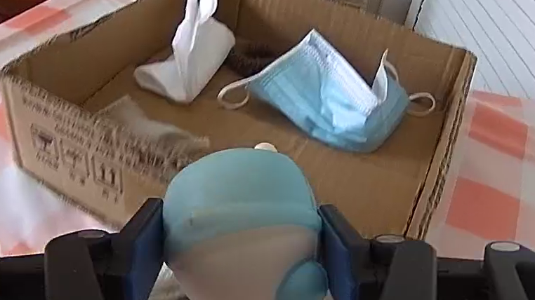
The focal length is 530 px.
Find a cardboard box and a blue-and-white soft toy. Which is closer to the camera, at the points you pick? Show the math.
Cardboard box: pixel (422, 144), depth ~ 39.2 cm
Blue-and-white soft toy: pixel (243, 223), depth ~ 11.6 cm
Compare the depths: 11.6 < 39.2
Closer: blue-and-white soft toy
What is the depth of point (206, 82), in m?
0.401
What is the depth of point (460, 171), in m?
0.390
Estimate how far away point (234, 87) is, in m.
0.403
